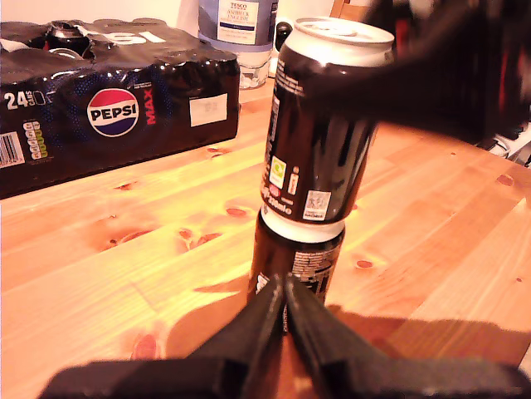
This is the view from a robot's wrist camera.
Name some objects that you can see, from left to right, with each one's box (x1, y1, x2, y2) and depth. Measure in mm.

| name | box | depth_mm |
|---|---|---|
| Pepsi Max multipack | [0, 18, 240, 199] | 403 |
| clear plastic bottle | [198, 0, 278, 88] | 683 |

